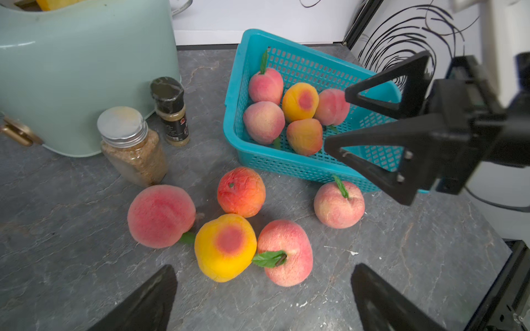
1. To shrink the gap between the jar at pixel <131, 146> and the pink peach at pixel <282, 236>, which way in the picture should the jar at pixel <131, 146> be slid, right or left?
right
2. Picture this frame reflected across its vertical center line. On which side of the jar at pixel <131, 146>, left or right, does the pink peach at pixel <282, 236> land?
left
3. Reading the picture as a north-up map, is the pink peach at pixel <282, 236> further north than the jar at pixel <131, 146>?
no
